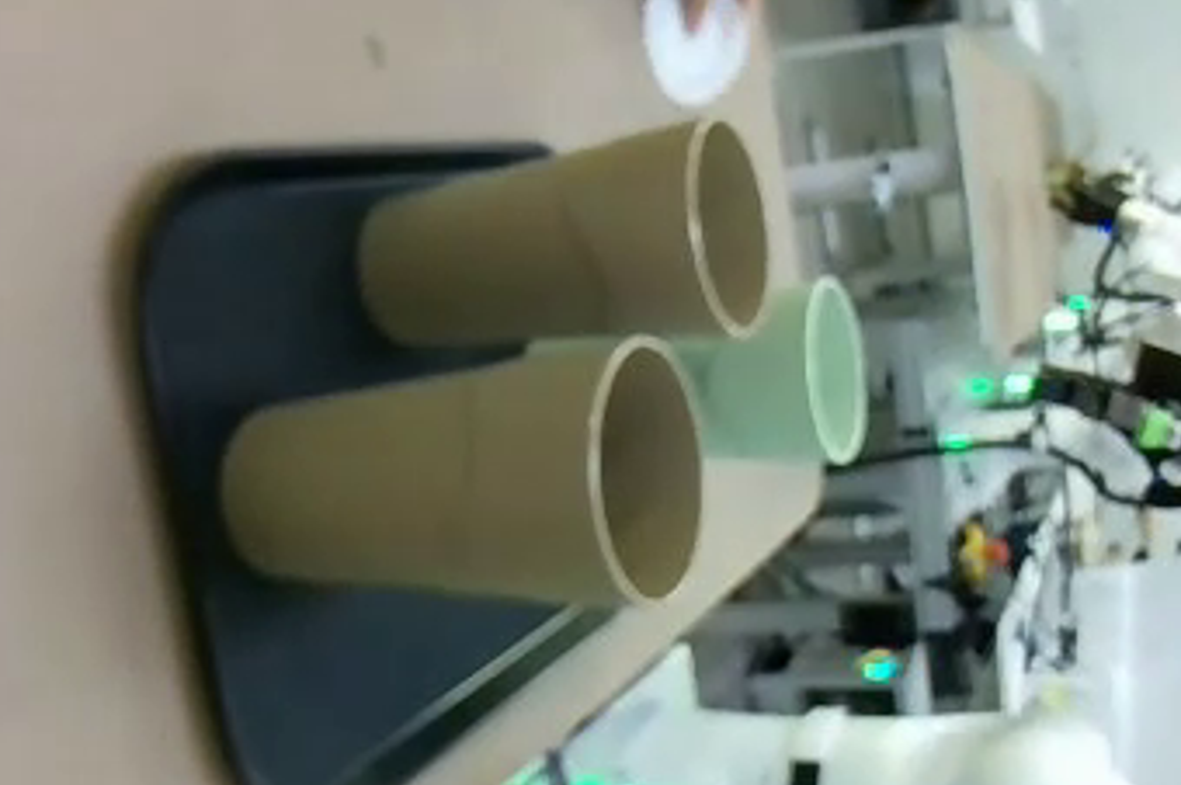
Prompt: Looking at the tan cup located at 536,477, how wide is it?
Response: 2.8 inches.

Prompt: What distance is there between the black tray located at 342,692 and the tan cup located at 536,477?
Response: 7.1 inches.

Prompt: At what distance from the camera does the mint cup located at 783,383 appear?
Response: 21.9 inches.

